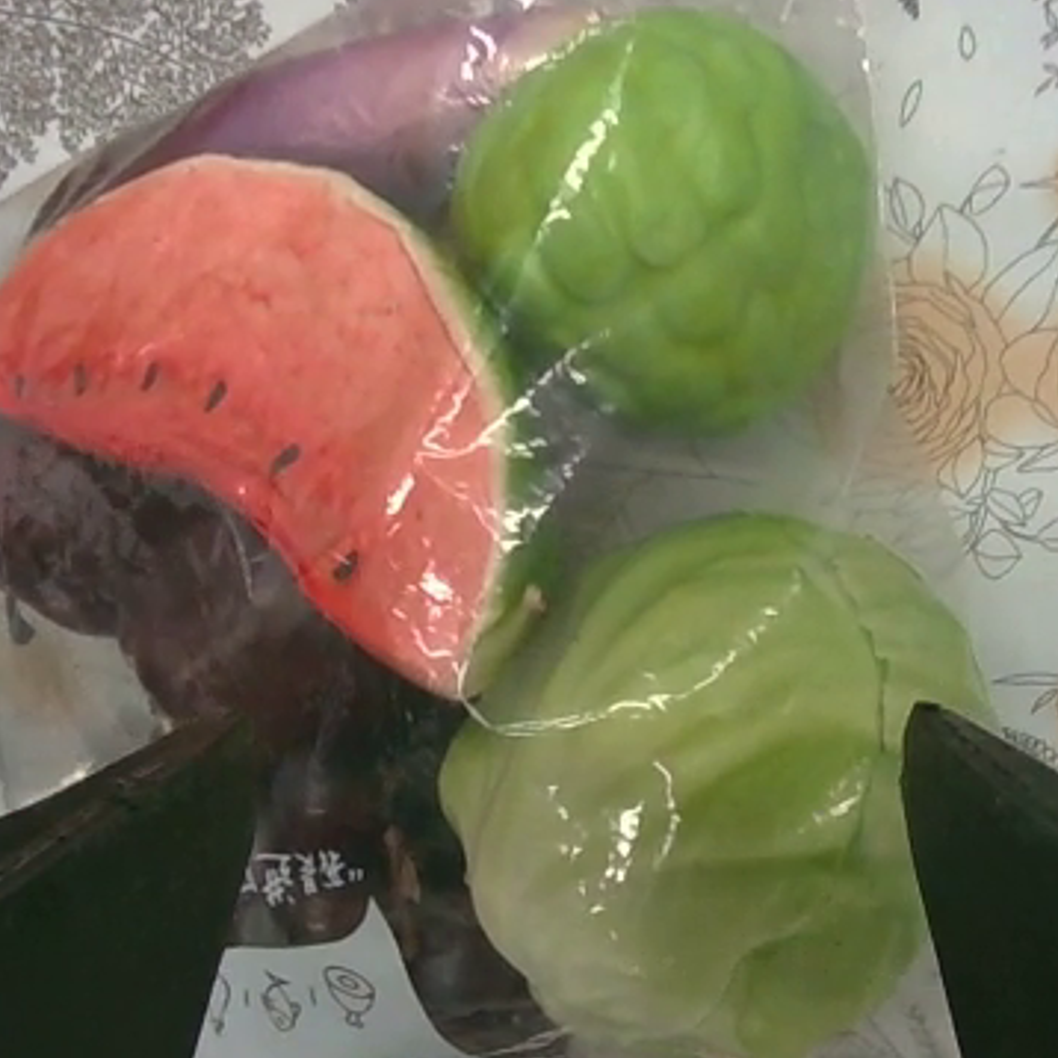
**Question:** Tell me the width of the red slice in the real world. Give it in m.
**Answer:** ~0.056 m.

